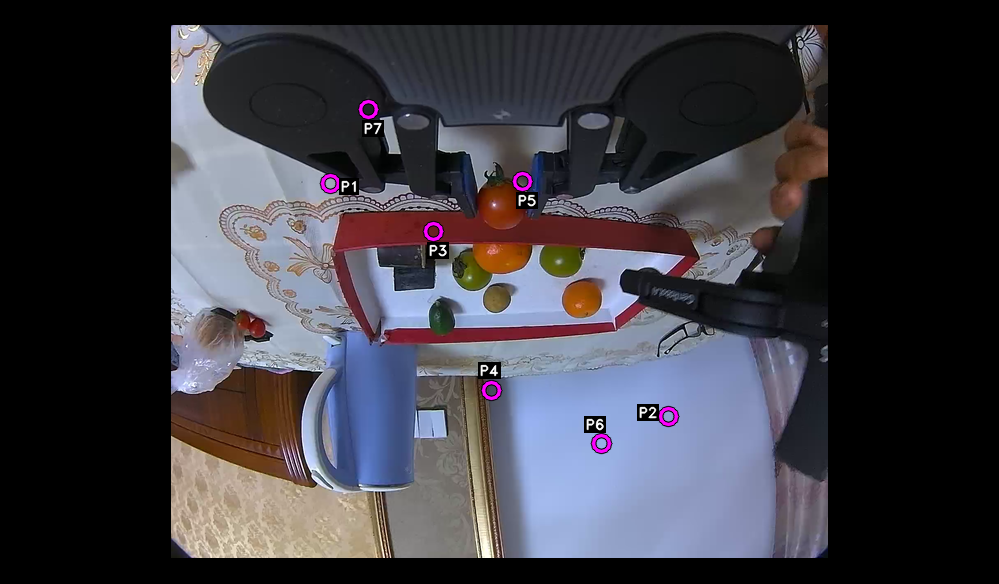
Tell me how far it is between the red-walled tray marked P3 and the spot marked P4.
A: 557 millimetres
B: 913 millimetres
B
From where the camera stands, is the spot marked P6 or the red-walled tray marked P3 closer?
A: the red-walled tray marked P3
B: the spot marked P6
A
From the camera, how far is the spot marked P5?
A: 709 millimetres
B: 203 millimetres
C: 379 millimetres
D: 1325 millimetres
B
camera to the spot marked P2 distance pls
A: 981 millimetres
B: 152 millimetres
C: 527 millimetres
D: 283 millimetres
A
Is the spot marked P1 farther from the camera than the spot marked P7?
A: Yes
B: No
A
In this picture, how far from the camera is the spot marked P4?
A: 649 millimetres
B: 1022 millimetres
B
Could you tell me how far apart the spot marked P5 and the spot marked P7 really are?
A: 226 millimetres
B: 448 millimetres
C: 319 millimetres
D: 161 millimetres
D
